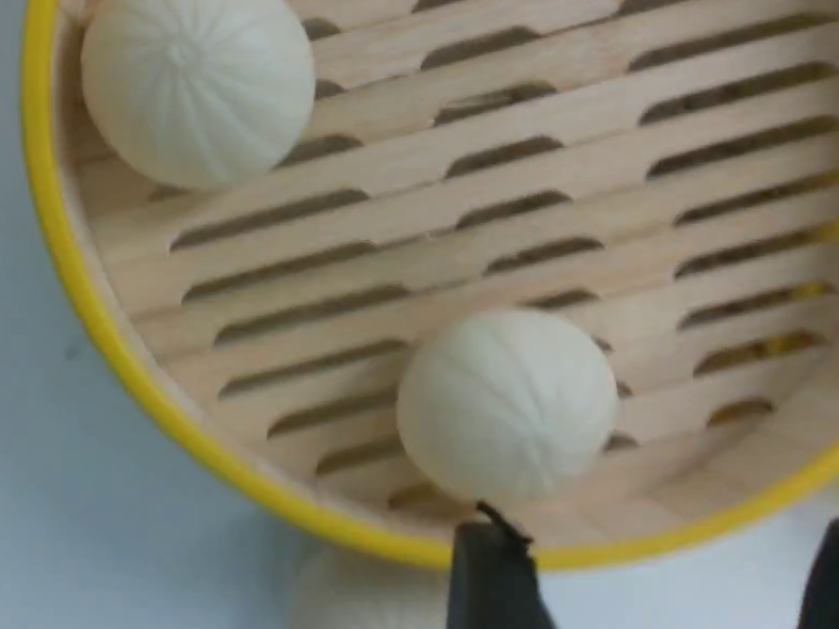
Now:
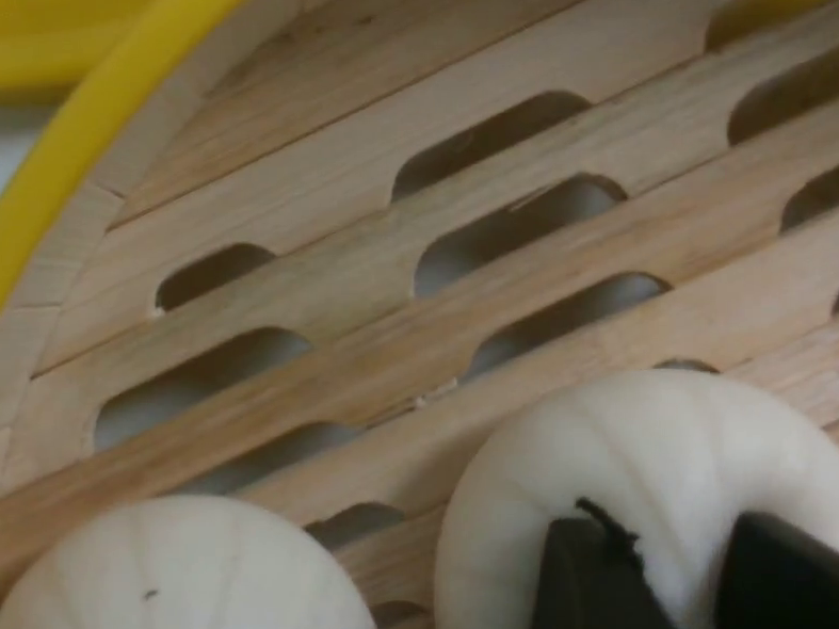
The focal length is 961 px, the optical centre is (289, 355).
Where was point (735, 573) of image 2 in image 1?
on the gripper
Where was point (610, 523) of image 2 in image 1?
on the gripper
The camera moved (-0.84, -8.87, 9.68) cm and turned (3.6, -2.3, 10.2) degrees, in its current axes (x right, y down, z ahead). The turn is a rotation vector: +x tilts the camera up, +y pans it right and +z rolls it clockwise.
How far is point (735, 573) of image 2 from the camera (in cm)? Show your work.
Same point in image 1: it moves with the camera, so can't triangulate
Depth ≈ 10.8 cm
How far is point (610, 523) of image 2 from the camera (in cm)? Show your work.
Same point in image 1: it moves with the camera, so can't triangulate
Depth ≈ 11.1 cm
